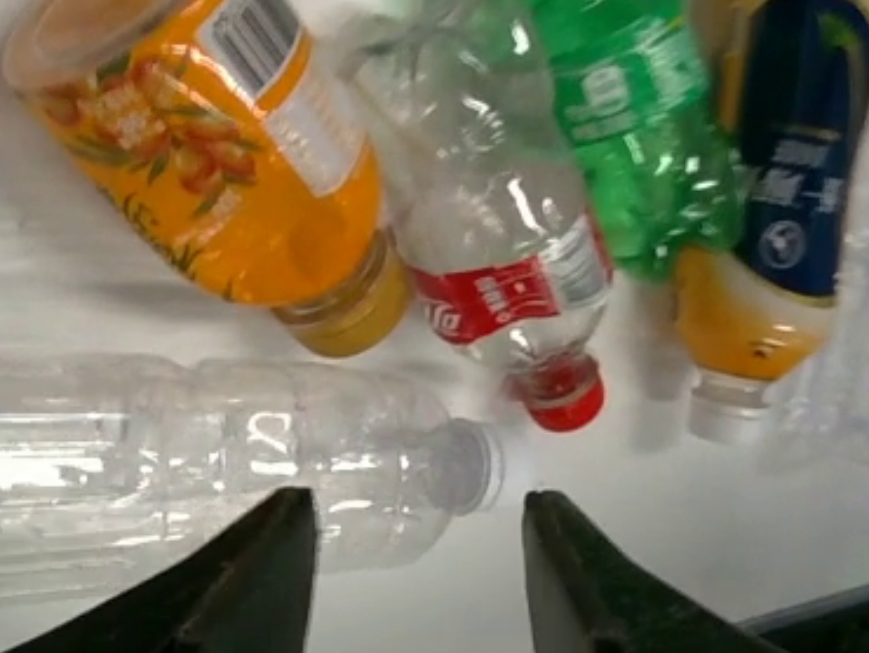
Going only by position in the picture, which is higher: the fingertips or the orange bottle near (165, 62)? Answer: the orange bottle near (165, 62)
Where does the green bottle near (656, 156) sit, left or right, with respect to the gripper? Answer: right
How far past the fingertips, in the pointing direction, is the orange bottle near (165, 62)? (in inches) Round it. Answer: roughly 4 in
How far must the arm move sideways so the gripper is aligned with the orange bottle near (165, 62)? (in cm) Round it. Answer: left by 5 cm
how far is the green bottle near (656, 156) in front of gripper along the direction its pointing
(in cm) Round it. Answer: roughly 16 cm
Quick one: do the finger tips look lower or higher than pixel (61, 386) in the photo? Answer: lower
